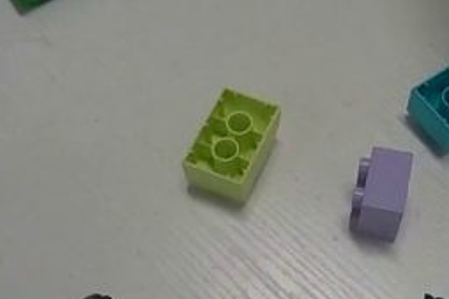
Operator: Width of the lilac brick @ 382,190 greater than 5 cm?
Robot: Nope
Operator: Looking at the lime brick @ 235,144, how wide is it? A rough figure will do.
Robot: The lime brick @ 235,144: about 4 cm.
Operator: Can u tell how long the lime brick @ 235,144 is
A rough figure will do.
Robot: 5 cm or so.
